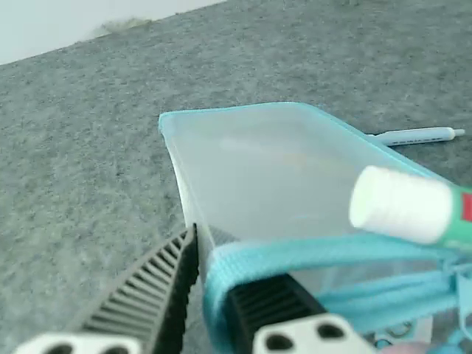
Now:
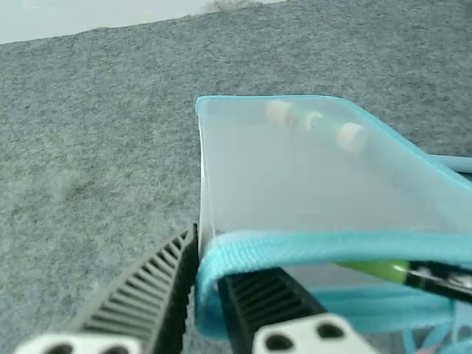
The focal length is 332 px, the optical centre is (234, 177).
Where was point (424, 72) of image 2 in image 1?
[306, 65]
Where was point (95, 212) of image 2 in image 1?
[1, 261]
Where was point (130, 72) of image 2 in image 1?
[22, 109]
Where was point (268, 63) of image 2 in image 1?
[164, 78]
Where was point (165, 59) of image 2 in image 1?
[59, 89]
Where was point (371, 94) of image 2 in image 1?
[262, 92]
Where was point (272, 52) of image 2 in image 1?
[167, 67]
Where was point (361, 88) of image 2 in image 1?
[252, 88]
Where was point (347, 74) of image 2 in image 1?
[239, 77]
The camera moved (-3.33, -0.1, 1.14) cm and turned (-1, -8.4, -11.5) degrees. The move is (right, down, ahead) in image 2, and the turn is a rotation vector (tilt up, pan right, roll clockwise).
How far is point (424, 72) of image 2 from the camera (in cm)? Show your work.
In image 1: (306, 65)
Lens distortion: small
Corrected for the turn = (306, 65) rotated by (1, 8.4, 11.5) degrees = (382, 75)
Disparity in x = 382 - 424 = -42 px
Pixels from centre = 382 - 234 = 148 px
Depth = (focal length * move right - pixels from centre * move ahead) / disparity = (332 * (-3.33) - 148 * 1.14) / (-42) = (-1105.56 - 168.72) / (-42) = -1274.28 / (-42) = 30.3 cm
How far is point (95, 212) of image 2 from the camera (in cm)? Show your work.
In image 1: (1, 261)
Lens distortion: small
Corrected for the turn = (1, 261) rotated by (1, 8.4, 11.5) degrees = (58, 209)
Disparity in x = 58 - 95 = -37 px
Pixels from centre = 58 - 234 = -176 px
Depth = (focal length * move right - pixels from centre * move ahead) / disparity = (332 * (-3.33) - (-176) * 1.14) / (-37) = (-1105.56 - (-200.64)) / (-37) = -904.92 / (-37) = 24.5 cm
